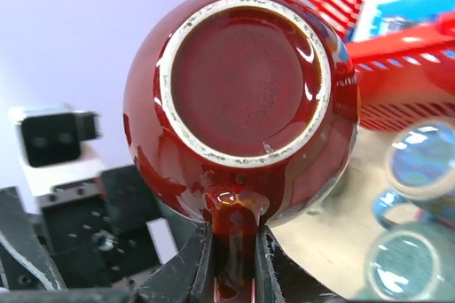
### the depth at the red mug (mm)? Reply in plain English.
Looks like 110 mm.

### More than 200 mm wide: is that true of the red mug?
No

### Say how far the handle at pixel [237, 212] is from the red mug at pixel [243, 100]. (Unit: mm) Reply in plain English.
I'd say 36 mm.

